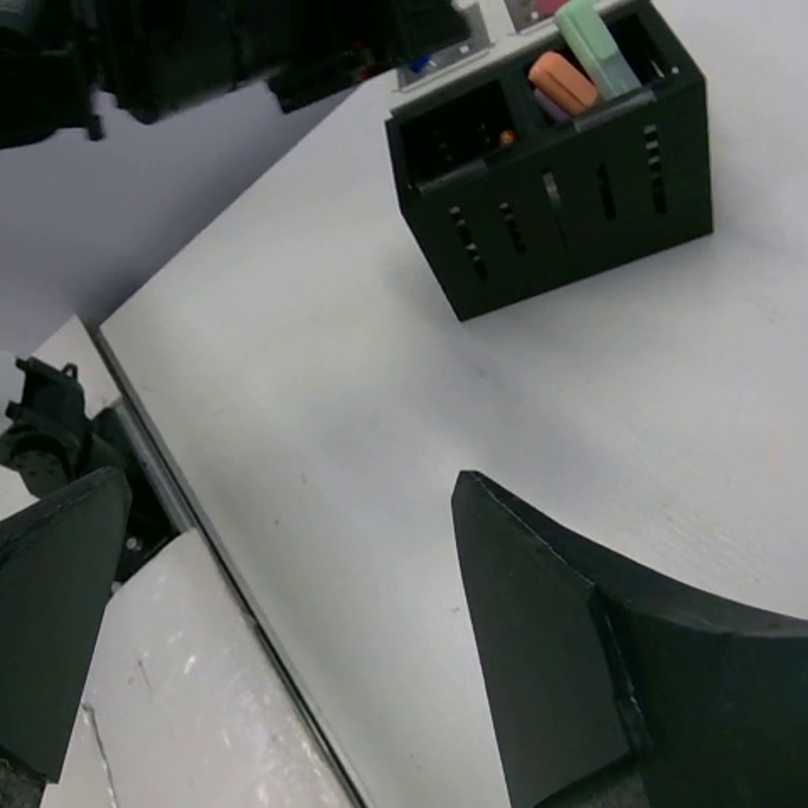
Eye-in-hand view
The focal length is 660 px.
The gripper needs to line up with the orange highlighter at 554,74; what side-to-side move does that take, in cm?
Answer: right: 16.2 cm
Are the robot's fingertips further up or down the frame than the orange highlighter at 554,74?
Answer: down
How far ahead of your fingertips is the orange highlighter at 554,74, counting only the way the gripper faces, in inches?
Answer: approx. 14.1 in
